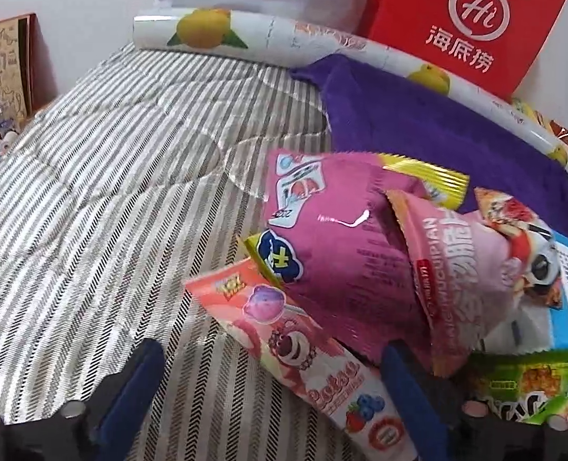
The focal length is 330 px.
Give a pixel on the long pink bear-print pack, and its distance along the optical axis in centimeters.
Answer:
(305,355), 11.3 centimeters

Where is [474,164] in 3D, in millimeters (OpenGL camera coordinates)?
(199, 72, -294)

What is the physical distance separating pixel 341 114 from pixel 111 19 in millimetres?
468

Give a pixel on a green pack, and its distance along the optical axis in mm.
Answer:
[526, 381], 90 mm

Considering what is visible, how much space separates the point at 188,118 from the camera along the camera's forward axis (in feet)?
0.769

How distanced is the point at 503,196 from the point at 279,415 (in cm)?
14.3

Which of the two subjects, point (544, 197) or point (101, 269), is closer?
point (101, 269)

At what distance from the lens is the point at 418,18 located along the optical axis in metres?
0.303

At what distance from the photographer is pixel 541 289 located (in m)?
0.102

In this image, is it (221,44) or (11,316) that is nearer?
(11,316)

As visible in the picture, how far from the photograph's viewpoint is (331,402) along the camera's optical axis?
0.105 meters

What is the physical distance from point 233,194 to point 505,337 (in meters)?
0.162

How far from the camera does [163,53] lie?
0.995 feet

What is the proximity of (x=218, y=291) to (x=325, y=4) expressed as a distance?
1.068 feet

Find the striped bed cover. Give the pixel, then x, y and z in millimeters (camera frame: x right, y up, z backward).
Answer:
(68, 218), at (-123, 9, -156)

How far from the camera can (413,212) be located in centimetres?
11.8

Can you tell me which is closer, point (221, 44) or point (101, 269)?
point (101, 269)

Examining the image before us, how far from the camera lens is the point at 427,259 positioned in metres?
0.111

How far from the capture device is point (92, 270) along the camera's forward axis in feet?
0.458

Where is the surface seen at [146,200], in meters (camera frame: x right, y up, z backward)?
(-0.079, 0.018, -0.174)
